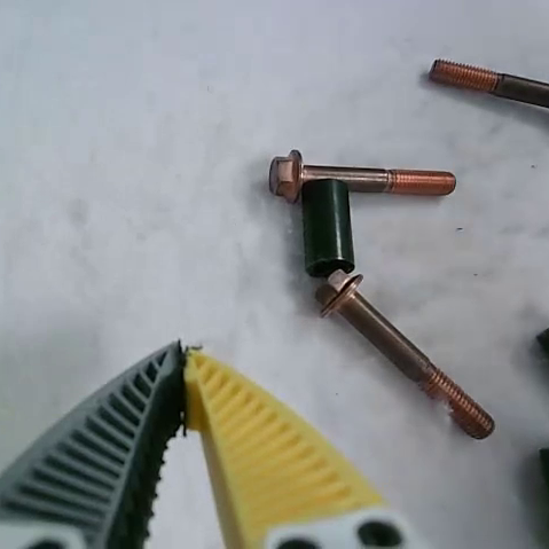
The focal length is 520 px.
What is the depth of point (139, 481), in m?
0.093
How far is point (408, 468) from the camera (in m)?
0.171
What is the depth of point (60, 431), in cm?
9.8
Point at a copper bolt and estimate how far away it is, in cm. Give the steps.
Position in the image: (289, 173)
Opposite edges: (269, 176), (453, 176)
Span in pixels = 453 - 269 = 184 px
Actual span ≈ 7.2 cm
Distance from the camera = focal length · actual span / span in pixels = 520 · 7.2 / 184 = 20.3 cm
